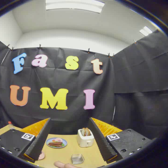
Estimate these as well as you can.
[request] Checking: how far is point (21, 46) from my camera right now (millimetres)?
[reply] Looking through the camera, point (21, 46) is about 1036 millimetres away.
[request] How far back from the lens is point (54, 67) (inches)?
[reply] Point (54, 67) lies at roughly 37.5 inches from the camera.
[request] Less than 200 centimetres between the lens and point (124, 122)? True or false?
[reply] True
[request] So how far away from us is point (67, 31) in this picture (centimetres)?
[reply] From where the picture was taken, point (67, 31) is about 144.4 centimetres away.
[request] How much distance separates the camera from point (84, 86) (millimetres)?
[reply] From the viewpoint of this photo, point (84, 86) is 1011 millimetres away.
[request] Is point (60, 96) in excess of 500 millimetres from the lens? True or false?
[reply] True
